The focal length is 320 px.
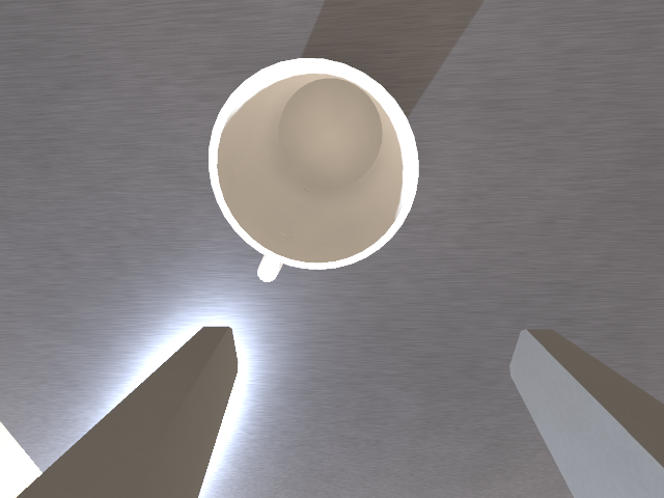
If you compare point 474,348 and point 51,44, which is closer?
point 51,44

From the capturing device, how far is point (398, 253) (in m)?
0.246

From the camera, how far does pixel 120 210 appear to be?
24.1 centimetres

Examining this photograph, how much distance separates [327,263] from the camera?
0.126m

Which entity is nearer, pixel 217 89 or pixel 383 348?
pixel 217 89

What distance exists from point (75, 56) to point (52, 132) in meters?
0.056

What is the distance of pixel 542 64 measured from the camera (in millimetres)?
184

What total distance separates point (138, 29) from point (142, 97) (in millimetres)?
37

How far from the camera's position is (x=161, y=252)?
257 mm

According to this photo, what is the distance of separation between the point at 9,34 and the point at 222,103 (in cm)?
13.1

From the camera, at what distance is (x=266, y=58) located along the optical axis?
0.190 m

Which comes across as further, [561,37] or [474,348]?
[474,348]

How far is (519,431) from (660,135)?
0.974ft

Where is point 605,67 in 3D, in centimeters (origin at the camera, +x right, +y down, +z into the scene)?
(15.9, -10.5, 18.3)

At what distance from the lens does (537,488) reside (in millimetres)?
380

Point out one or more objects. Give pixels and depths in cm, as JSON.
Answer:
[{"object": "mug", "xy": [312, 165], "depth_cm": 21.4}]

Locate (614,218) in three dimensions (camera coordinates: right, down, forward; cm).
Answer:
(20.0, -2.2, 22.4)

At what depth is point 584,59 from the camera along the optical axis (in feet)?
0.597
